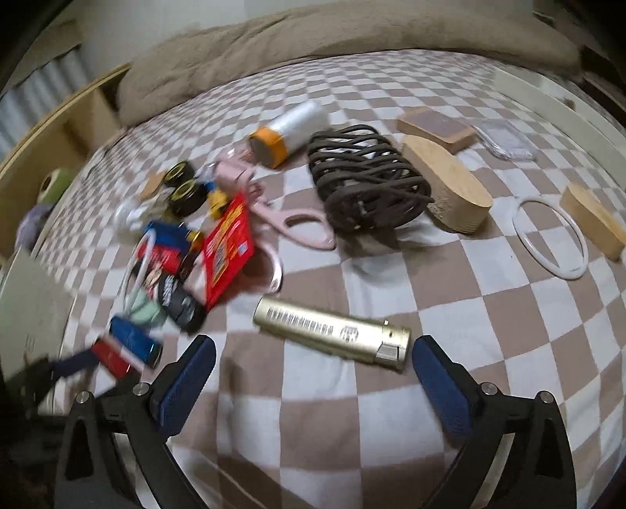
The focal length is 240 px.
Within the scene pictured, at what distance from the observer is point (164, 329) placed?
14.9 cm

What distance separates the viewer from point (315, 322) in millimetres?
117

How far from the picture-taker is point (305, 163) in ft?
0.690

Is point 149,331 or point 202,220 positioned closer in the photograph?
point 149,331

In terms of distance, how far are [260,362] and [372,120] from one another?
0.269 metres

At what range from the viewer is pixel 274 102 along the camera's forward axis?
1.091ft

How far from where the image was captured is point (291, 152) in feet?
0.699

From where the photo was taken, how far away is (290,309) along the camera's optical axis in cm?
12.5

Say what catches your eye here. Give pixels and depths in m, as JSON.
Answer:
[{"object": "gold lighter", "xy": [333, 338], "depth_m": 0.111}]

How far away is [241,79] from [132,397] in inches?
31.45

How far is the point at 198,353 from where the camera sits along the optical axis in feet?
0.296

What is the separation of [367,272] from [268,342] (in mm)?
69

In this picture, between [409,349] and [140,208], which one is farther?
[140,208]

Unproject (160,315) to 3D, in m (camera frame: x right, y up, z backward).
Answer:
(-0.115, -0.034, -0.152)

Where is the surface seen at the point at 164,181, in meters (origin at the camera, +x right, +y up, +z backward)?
(-0.198, 0.117, -0.260)

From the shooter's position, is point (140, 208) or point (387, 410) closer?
point (387, 410)

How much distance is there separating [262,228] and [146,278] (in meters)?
0.100

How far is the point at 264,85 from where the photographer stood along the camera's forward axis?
418mm
